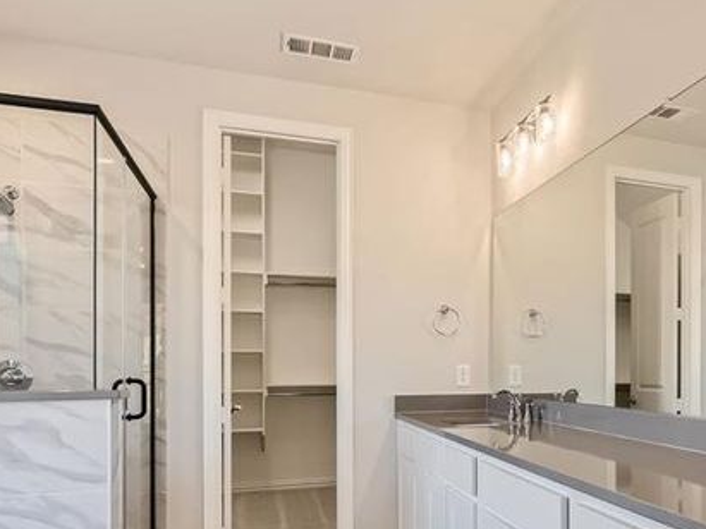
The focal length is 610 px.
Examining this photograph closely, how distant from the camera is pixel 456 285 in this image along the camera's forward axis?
3.51 meters

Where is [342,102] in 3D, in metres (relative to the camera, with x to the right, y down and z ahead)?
(0.00, -0.84, 3.59)

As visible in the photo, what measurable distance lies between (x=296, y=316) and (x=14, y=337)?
255 cm

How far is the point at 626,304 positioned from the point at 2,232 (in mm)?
2567

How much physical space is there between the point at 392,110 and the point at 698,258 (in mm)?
2200

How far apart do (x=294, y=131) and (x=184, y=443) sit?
5.50ft

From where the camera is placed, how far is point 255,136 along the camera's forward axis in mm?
3545

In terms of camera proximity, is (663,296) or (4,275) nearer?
(663,296)

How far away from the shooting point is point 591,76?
7.99 ft

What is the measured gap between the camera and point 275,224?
5.17 meters

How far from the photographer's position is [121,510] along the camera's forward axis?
7.51 feet

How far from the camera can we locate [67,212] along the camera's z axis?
9.52 ft

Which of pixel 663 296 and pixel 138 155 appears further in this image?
pixel 138 155

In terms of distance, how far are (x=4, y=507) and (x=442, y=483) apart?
1.40m

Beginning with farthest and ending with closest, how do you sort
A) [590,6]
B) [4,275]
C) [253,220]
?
[253,220], [4,275], [590,6]

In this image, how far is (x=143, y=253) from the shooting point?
3.23m

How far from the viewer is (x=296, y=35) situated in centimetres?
312

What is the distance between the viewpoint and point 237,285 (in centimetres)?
507

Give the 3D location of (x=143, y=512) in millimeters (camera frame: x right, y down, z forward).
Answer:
(-880, 1108, 2908)

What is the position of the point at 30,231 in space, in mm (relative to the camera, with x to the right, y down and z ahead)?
(-1250, -98, 3028)

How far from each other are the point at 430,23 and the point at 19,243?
1.95m

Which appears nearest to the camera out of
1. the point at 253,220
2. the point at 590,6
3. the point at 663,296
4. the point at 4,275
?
the point at 663,296

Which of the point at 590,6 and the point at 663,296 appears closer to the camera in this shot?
the point at 663,296
